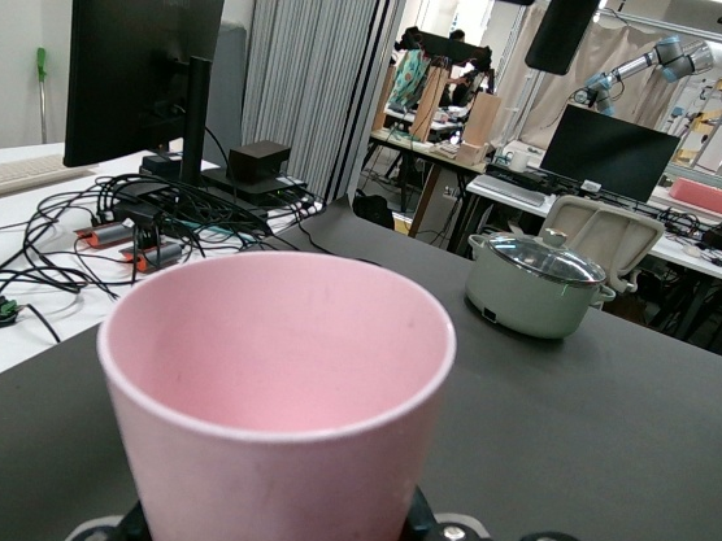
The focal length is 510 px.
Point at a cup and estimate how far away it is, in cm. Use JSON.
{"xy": [275, 415], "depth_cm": 14.8}
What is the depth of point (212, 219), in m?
1.06
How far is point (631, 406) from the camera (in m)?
0.86
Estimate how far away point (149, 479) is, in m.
0.09
